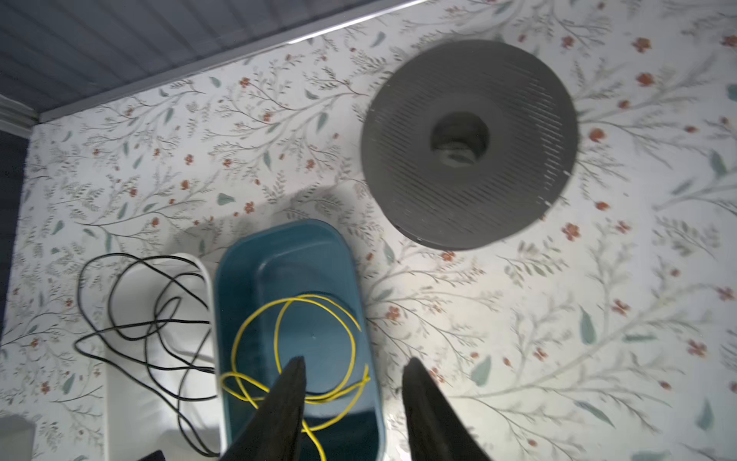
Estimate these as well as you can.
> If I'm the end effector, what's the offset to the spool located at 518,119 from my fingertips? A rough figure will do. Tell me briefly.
Travel 16 centimetres right, 6 centimetres up and 20 centimetres forward.
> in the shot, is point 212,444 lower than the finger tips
Yes.
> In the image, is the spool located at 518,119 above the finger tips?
Yes.
